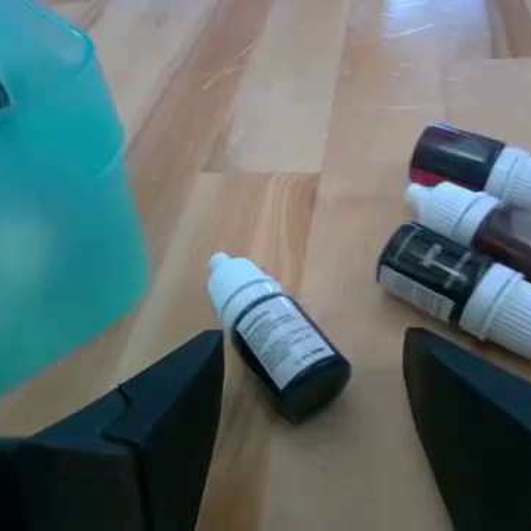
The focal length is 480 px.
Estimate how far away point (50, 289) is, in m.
0.11
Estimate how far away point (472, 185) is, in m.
0.14
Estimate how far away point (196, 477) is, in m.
0.09
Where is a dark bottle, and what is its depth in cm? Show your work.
Location: (288, 351)
Edge pixels: (241, 355), (298, 306)
Apparent size = sqrt((298 - 241)^2 + (355 - 306)^2) = 75 px
Physical size ≈ 1.7 cm
Depth = focal length * physical size / apparent size = 480 * 1.7 / 75 = 10.9 cm
